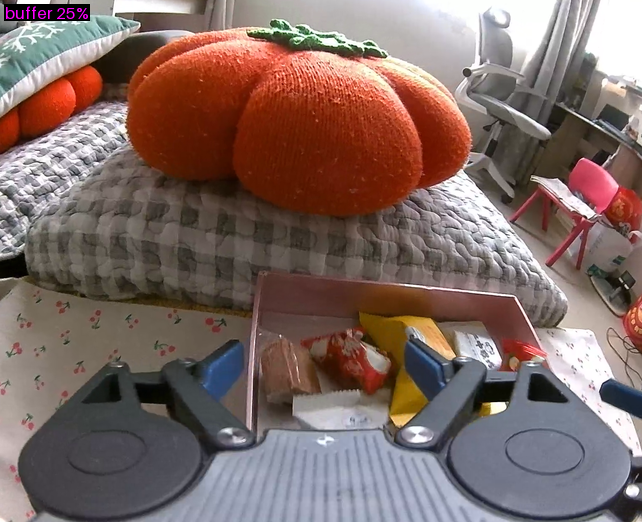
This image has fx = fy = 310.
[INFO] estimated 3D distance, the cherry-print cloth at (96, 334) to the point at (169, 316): 0.07m
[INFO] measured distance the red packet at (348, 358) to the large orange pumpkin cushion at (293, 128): 0.15m
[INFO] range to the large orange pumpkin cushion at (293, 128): 0.18m
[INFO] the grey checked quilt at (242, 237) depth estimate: 0.24m
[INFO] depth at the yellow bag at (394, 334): 0.21m
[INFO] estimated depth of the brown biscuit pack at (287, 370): 0.18m
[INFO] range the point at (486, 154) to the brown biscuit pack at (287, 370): 1.84m
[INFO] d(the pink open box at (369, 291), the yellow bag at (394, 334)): 0.04m
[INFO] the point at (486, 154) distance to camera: 1.57m
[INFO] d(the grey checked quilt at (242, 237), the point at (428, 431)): 0.21m
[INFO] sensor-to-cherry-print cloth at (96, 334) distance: 0.20m
